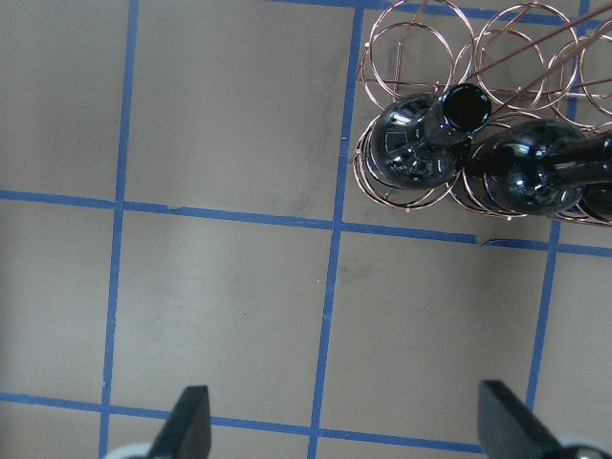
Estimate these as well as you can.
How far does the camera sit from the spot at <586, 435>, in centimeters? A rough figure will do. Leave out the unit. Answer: 50
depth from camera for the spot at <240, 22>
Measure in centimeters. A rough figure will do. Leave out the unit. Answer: 47
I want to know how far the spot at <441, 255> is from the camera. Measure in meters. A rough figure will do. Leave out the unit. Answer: 0.49
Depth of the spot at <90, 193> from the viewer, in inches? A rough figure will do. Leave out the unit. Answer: 19
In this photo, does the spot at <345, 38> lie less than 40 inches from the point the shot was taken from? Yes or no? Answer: yes
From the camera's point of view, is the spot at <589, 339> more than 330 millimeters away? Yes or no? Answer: yes
